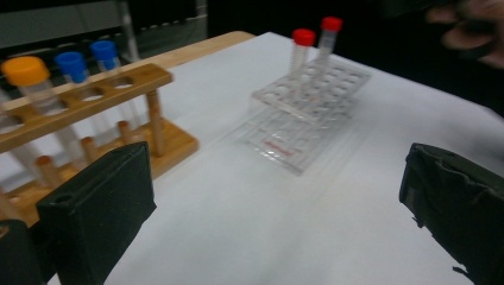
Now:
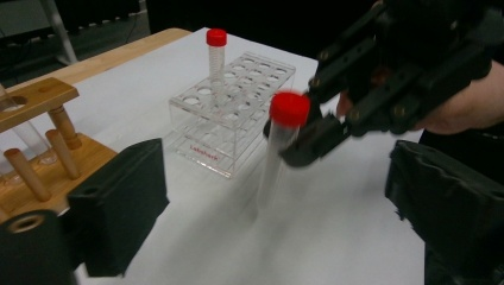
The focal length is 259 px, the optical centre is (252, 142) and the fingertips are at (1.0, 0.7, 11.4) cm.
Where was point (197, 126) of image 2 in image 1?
[270, 121]
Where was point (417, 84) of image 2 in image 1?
out of view
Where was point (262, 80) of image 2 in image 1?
[336, 83]
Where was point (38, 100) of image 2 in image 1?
[143, 81]
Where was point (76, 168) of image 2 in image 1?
[162, 146]
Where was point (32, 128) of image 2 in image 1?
[131, 107]
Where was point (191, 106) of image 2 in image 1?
[273, 100]
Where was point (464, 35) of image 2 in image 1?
out of view
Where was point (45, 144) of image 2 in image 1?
[137, 122]
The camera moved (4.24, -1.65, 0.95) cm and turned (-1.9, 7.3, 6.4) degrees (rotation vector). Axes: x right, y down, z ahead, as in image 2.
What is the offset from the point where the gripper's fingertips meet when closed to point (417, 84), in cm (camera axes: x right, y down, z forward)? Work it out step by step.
Same point in image 1: out of view, so can't triangulate
Estimated depth ≈ 13.5 cm
Right of the camera = (x - centre x) × depth / focal length = (417 - 252) × 13.5 / 259 = 8.6 cm
Down from the camera = (y - centre y) × depth / focal length = (84 - 142) × 13.5 / 259 = -3.0 cm
From the fingertips = (right, down, depth) - fingertips = (8.6, -3.0, 13.5) - (1.0, 0.7, 11.4) = (7.6, -3.7, 2.1) cm
Between the fingers? no
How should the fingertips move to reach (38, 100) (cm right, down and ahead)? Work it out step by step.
Same point in image 1: (143, 81)
Lens distortion: small
Corrected for the turn = (143, 81) rotated by (1.9, -7.3, -6.4) degrees = (93, 83)
Shift in x = 93 - 38 = 55 px
Pixels from centre = 93 - 252 = -159 px
Depth = (focal length × move right - pixels from centre × move ahead) / shift = (259 × 4.24 - (-159) × 0.95) / 55 = (1098.16 - (-151.05)) / 55 = 1249.21 / 55 = 22.7 cm
Right of the camera ≈ -18.9 cm
Down from the camera ≈ -3.8 cm
From the fingertips = (right, down, depth) - fingertips = (-18.9, -3.8, 22.7) - (1.0, 0.7, 11.4) = (-19.9, -4.5, 11.3) cm
Between the fingers? no
